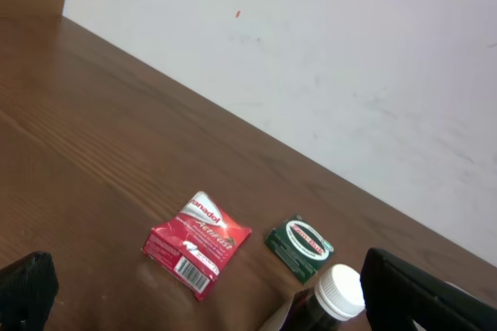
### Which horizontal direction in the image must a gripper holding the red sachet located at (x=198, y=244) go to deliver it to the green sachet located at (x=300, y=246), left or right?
right

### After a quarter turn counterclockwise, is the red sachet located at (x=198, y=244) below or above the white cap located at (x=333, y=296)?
below

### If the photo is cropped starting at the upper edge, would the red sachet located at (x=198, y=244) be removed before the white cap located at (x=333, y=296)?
yes

